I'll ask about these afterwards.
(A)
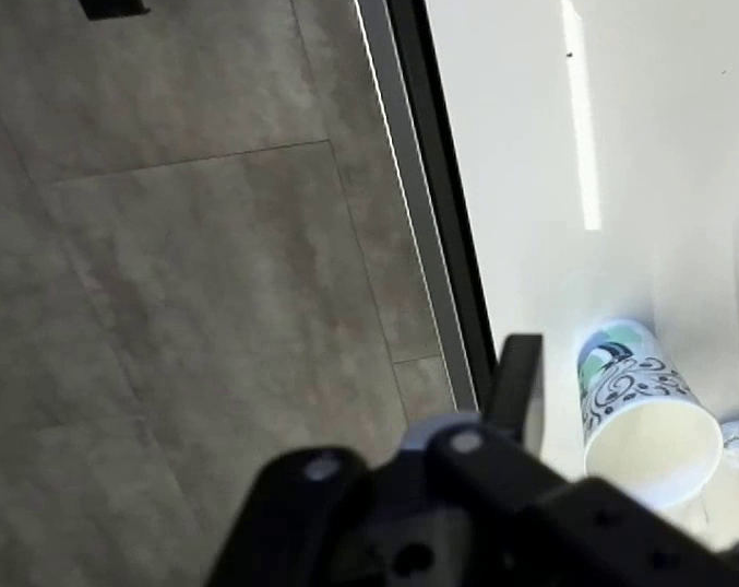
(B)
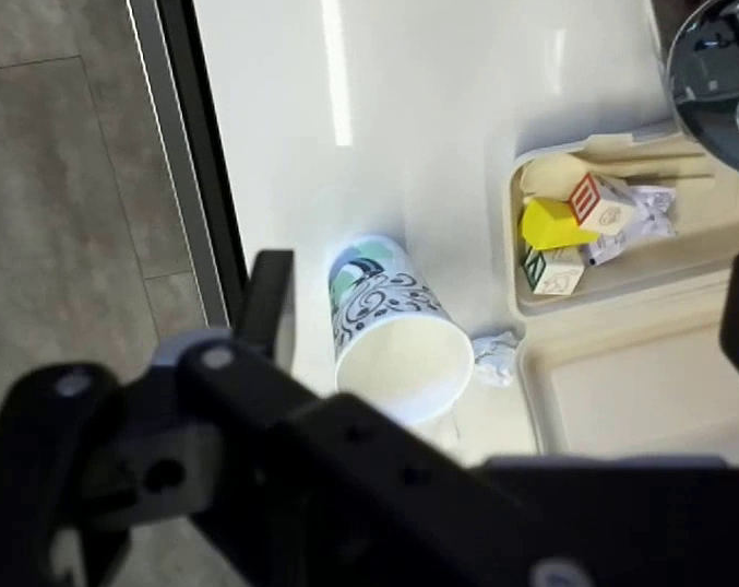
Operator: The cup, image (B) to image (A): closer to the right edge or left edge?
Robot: Right edge.
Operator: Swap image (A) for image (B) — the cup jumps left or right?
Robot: Left.
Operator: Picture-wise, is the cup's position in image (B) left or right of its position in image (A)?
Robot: Left.
